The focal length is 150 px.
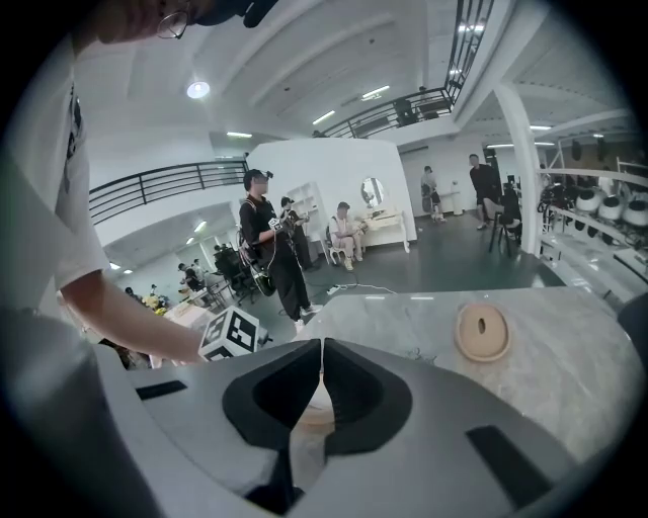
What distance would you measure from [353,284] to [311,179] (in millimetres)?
2584

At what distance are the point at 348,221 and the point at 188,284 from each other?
15.322 feet

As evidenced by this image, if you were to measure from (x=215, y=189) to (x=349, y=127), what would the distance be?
168.01 inches

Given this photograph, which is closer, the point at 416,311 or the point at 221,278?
the point at 416,311

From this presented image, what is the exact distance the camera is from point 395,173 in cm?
259.4

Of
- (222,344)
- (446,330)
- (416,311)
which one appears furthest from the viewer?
(416,311)

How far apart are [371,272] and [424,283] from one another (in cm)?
90.5

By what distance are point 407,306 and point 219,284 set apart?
365.0cm

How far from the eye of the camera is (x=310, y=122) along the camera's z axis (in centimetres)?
605.9

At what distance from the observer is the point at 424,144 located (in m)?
3.402

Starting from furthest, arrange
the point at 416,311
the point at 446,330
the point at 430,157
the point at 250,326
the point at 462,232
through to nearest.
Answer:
the point at 430,157 > the point at 462,232 > the point at 416,311 > the point at 446,330 > the point at 250,326

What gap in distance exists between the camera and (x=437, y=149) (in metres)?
3.297

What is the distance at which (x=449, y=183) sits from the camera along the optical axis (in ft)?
11.717

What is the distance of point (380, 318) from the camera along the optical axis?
551 mm

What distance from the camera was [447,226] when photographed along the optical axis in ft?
10.999

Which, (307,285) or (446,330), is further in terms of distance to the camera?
(307,285)

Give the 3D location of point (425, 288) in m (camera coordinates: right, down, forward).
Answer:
(1.285, 0.350, 1.716)

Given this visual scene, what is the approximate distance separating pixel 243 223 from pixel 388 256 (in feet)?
8.457

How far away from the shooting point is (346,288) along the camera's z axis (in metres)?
2.285

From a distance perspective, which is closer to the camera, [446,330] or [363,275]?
[446,330]

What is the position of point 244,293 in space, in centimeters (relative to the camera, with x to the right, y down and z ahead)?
(-178.9, 73.4, 316.9)

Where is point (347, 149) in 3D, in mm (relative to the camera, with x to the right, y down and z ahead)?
(490, -2342, 2754)

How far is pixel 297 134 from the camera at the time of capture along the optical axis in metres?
5.849
